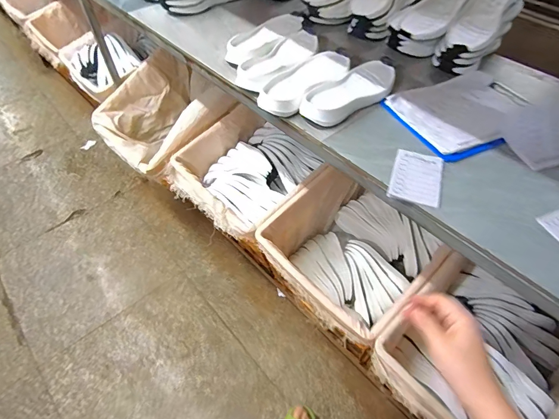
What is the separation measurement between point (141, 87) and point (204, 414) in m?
1.345

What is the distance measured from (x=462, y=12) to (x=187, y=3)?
75.1 cm

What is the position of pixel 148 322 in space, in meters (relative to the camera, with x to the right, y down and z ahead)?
(-0.538, 0.466, 1.465)

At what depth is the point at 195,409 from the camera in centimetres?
126.1

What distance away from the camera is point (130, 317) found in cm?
148.6

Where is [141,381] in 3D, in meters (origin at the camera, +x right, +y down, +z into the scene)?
(-0.504, 0.630, 1.304)

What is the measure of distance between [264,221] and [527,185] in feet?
2.310

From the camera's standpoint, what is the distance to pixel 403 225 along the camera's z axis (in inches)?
51.88

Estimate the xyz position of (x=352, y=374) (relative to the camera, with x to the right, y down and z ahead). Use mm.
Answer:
(280, 633, 1325)

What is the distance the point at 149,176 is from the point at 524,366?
4.685 ft

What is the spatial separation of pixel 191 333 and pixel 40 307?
25.74 inches

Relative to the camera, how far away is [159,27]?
1033 mm

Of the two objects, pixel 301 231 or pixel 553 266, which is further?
pixel 301 231

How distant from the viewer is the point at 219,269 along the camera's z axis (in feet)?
5.318

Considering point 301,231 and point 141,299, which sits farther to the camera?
point 141,299

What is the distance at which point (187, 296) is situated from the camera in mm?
1539

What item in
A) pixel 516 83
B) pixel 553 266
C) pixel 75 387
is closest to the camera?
pixel 553 266

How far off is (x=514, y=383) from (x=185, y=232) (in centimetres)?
146.1

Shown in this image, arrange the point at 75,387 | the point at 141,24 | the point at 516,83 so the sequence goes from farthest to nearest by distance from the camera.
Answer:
the point at 75,387
the point at 141,24
the point at 516,83

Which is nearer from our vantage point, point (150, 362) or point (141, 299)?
point (150, 362)

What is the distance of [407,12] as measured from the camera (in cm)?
89.4

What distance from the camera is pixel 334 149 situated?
67.4 cm

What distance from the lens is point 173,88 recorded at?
163.4cm
